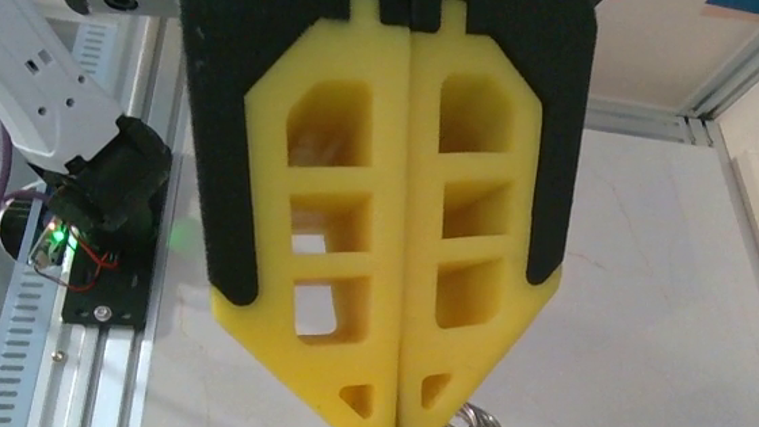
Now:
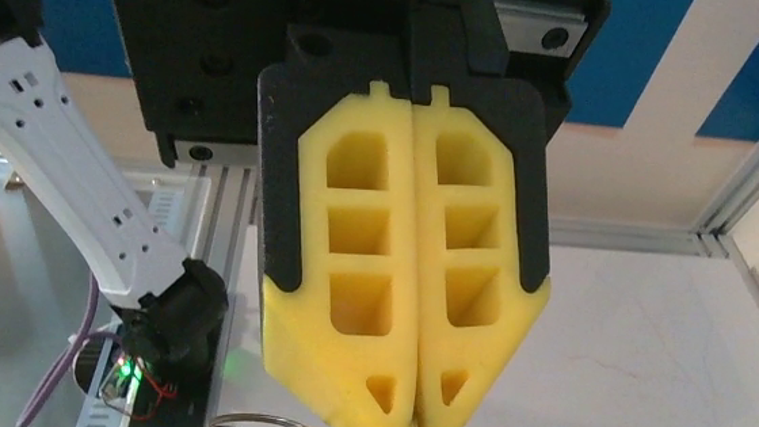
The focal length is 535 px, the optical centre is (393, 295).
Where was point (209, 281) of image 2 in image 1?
[148, 143]
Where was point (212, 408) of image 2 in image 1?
[157, 282]
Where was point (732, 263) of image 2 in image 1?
[715, 153]
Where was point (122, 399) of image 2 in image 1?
[57, 267]
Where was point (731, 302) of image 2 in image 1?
[705, 195]
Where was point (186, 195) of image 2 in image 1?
[120, 31]
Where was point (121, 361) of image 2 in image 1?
[52, 225]
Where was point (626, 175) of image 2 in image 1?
[622, 45]
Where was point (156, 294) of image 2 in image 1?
[86, 158]
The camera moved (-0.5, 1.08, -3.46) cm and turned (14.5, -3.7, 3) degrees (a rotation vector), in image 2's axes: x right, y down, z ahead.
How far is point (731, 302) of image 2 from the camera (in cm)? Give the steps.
Same point in image 1: (705, 195)
Lens distortion: small
Corrected for the turn = (705, 195) rotated by (-14.5, 3.7, -3) degrees = (744, 313)
Disparity in x = 744 - 731 = 13 px
Pixels from centre = 744 - 393 = 351 px
Depth = (focal length * move right - pixels from centre * move ahead) / disparity = (535 * (-0.5) - 351 * (-3.46)) / 13 = (-267.5 - (-1214.46)) / 13 = 946.96 / 13 = 72.8 cm
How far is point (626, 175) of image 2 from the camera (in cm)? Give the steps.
Same point in image 1: (622, 45)
Lens distortion: small
Corrected for the turn = (622, 45) rotated by (-14.5, 3.7, -3) degrees = (634, 179)
Disparity in x = 634 - 626 = 8 px, too small to triangulate
Depth by eye: about 79.1 cm
